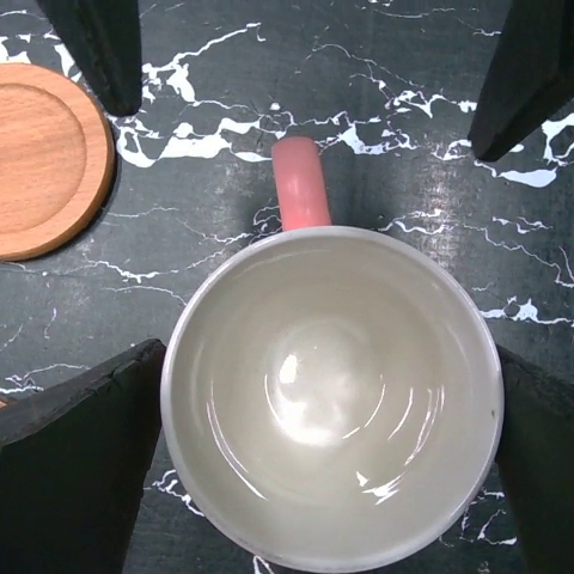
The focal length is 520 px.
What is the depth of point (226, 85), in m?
0.24
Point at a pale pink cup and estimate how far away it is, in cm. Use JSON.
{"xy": [330, 388], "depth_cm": 13.9}
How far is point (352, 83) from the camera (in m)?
0.24
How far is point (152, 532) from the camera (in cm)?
21.3
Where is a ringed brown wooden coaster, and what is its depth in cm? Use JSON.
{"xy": [10, 146], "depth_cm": 22.7}
